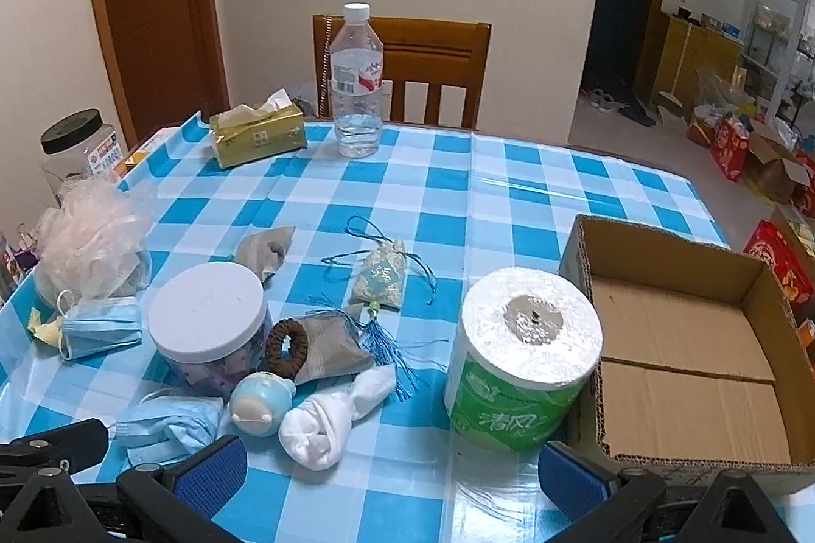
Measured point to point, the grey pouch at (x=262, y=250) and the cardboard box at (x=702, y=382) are 44.4 cm apart.
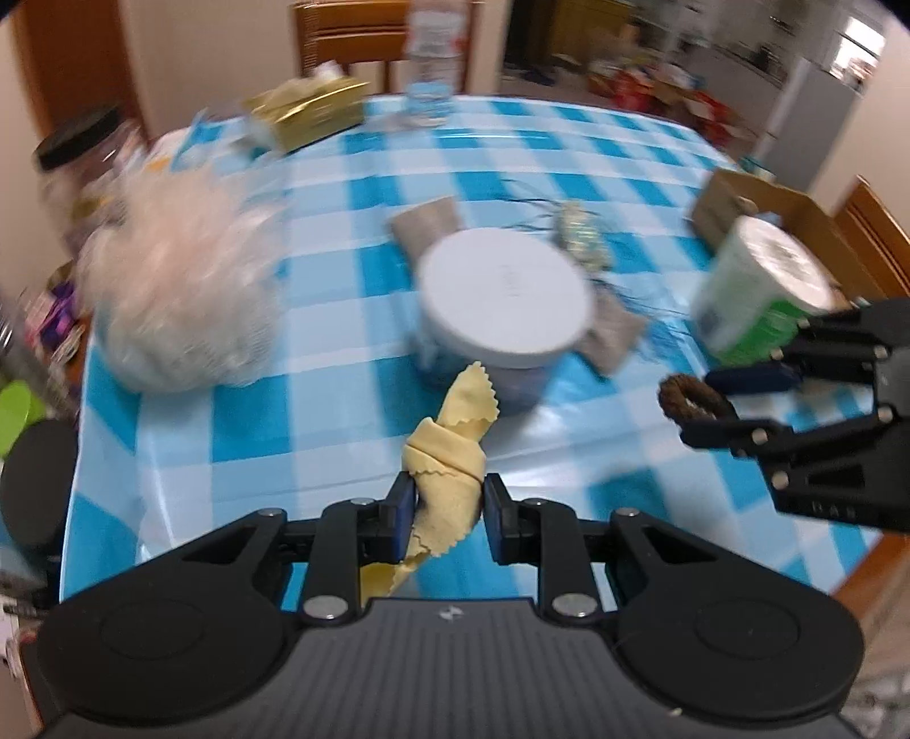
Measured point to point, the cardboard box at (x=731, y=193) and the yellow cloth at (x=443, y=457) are 41.3 cm apart.
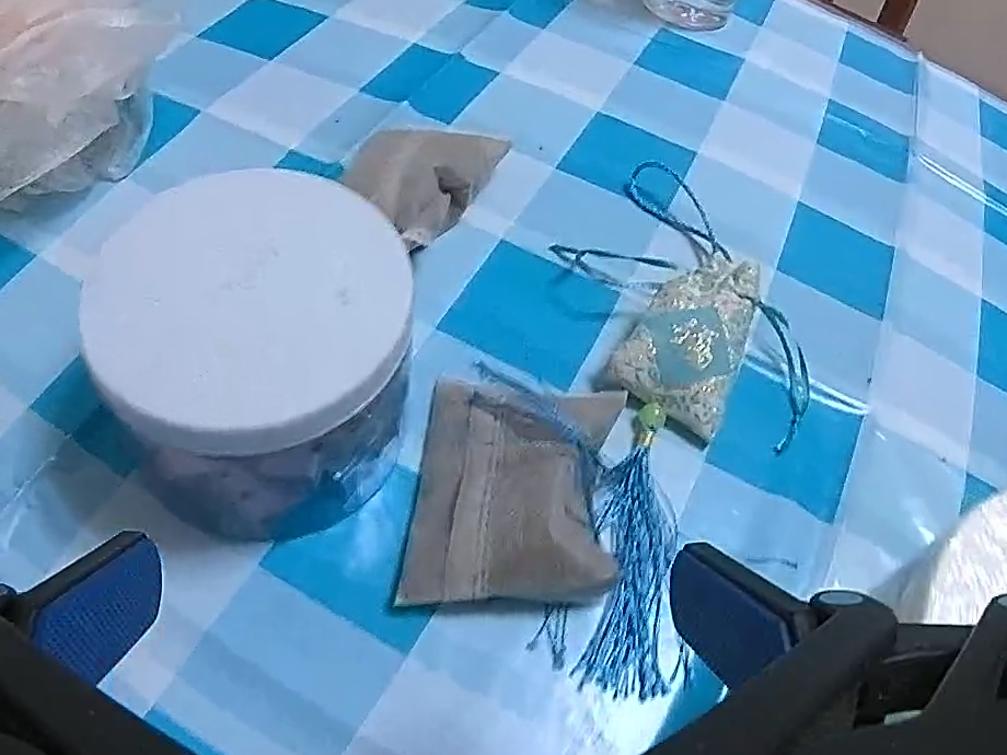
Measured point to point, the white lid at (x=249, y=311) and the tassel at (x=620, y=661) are 15.1 cm apart.
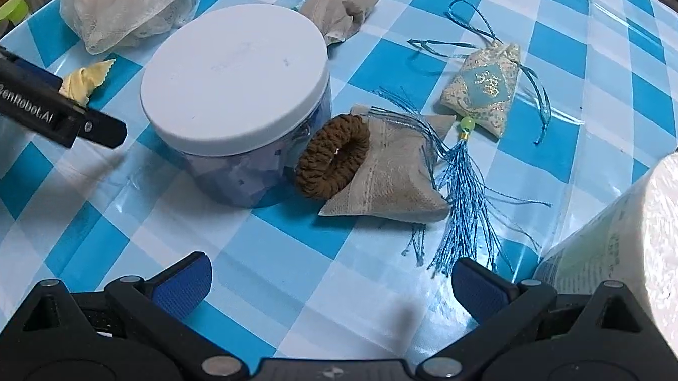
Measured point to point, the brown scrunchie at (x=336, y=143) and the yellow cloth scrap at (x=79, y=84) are 20.1 cm apart.
